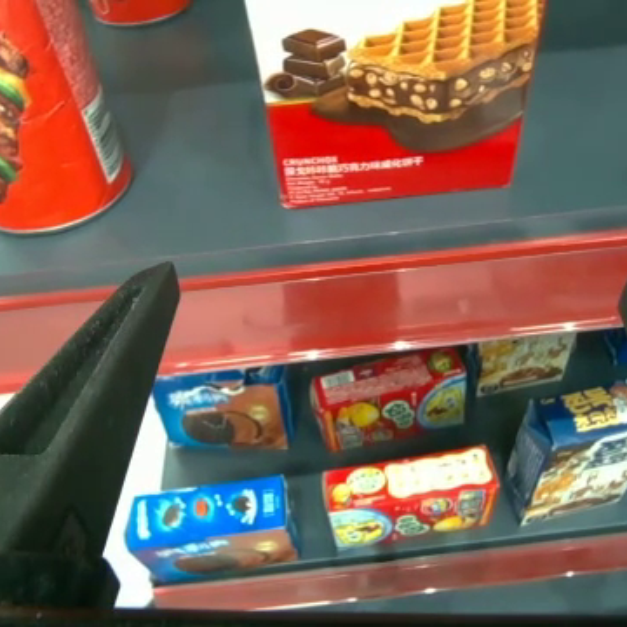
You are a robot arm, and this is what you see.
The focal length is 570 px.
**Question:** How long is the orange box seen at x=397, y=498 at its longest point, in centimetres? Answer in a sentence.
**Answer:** The actual length of the orange box seen at x=397, y=498 is close to 14.0 cm.

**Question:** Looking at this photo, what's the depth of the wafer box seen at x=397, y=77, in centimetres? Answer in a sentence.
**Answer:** The distance from the camera to the wafer box seen at x=397, y=77 is 18.7 cm.

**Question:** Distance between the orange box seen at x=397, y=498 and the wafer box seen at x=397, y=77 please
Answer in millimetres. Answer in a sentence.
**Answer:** As the crow flies, the orange box seen at x=397, y=498 to the wafer box seen at x=397, y=77 is 354 mm.

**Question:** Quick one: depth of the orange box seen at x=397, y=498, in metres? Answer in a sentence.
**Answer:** The estimated depth of the orange box seen at x=397, y=498 from the camera is 0.460 m.

